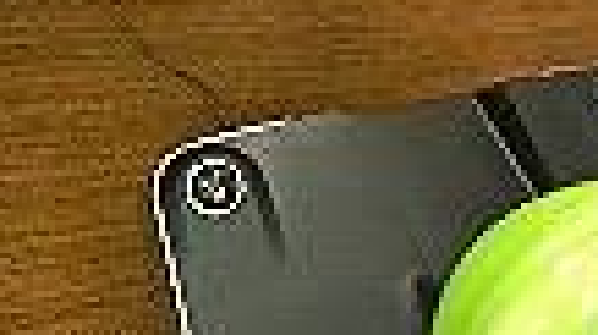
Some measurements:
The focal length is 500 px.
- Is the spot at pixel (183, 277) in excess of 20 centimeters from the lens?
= yes
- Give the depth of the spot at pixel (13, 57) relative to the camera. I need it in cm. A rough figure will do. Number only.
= 77
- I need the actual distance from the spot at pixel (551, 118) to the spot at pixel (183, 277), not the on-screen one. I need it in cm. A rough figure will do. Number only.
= 47
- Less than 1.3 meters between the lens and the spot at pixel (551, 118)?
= yes
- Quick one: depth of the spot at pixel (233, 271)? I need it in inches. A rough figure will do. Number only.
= 18
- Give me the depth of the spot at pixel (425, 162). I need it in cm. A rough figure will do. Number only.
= 59
